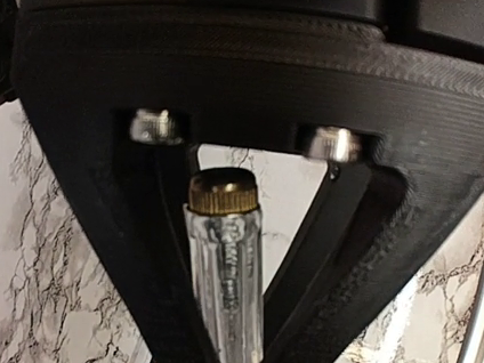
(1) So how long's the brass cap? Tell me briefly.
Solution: Best guess, 1.3 centimetres.
